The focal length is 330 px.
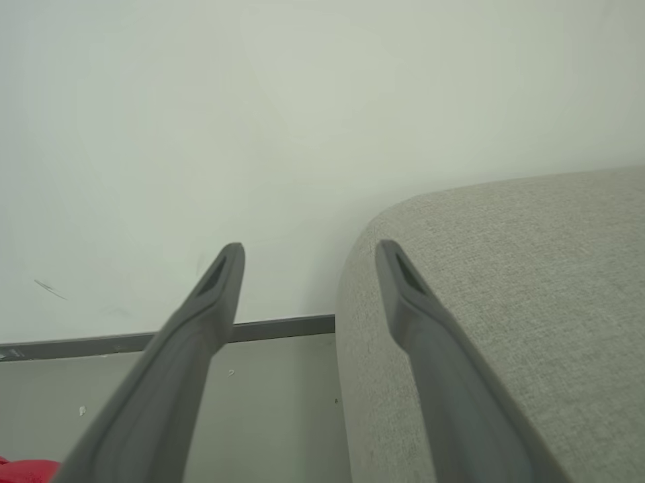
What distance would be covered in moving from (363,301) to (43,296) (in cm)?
53.8

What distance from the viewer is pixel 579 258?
0.205 meters

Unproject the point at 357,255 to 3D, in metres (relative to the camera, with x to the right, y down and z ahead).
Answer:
(0.032, 0.013, 0.309)

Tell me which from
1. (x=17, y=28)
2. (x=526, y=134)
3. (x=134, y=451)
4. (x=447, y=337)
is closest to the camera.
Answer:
(x=134, y=451)

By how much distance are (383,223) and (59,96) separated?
36.3 cm

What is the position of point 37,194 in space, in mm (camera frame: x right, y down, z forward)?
(-365, -61, 389)

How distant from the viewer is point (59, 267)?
0.463 m

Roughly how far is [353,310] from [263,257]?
0.234 m

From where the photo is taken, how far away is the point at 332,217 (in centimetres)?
45.0

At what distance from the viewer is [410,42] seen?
0.330 meters

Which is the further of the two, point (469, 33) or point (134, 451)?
point (469, 33)

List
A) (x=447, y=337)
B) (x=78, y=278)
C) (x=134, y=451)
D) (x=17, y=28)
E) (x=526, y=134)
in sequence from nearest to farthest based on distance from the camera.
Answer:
(x=134, y=451)
(x=447, y=337)
(x=17, y=28)
(x=526, y=134)
(x=78, y=278)

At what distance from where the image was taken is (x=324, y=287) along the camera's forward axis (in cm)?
53.0

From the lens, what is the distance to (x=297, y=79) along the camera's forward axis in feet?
1.118

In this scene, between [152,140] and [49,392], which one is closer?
[152,140]

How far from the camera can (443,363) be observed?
70 mm

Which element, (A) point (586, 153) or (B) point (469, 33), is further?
(A) point (586, 153)

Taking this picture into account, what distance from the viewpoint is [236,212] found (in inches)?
16.99

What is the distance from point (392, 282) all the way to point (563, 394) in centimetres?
11.5

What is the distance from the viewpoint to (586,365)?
155mm

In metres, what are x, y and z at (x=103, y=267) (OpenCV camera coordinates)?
(-0.328, 0.039, 0.469)

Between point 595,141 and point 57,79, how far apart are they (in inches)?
23.91

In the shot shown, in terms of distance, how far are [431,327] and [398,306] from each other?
0.036ft
